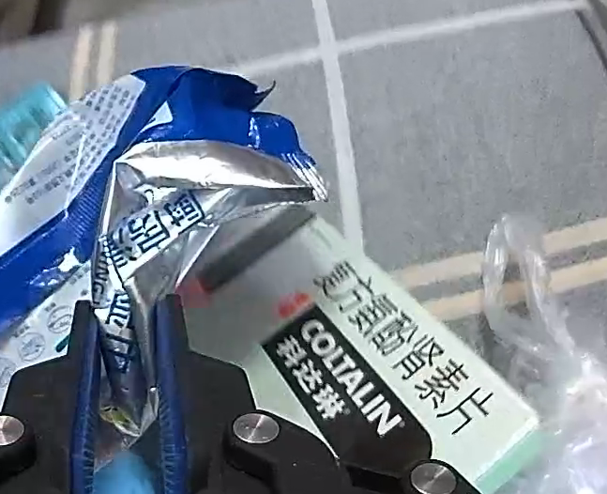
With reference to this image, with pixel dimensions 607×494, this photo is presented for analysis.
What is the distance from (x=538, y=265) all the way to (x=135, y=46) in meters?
0.22

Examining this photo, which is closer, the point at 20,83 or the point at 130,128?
the point at 130,128

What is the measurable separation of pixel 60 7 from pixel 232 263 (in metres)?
0.64

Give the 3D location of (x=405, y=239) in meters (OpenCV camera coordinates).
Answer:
(0.039, -0.002, 0.217)

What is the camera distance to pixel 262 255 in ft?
0.63

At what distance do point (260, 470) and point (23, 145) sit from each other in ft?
0.75

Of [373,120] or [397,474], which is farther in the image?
[373,120]

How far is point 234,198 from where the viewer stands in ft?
0.43

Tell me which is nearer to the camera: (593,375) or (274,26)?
(593,375)

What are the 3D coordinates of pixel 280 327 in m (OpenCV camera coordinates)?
(-0.006, 0.023, 0.166)

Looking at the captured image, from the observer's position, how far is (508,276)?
204 mm

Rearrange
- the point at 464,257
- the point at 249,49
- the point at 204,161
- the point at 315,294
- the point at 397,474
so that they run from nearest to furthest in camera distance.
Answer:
1. the point at 397,474
2. the point at 204,161
3. the point at 315,294
4. the point at 464,257
5. the point at 249,49

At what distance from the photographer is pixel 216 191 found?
12.9cm

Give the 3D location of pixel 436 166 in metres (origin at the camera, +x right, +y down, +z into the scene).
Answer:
(0.055, -0.030, 0.228)

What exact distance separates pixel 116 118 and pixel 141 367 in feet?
0.20

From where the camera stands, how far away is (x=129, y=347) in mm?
115

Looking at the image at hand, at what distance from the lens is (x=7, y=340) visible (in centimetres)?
11.8

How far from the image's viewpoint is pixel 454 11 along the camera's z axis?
0.864 ft

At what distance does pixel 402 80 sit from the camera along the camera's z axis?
249mm

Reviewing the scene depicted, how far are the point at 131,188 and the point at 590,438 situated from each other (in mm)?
143

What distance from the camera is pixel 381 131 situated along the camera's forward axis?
0.785ft

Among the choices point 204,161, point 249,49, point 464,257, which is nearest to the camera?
point 204,161

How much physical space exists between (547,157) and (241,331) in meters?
0.14
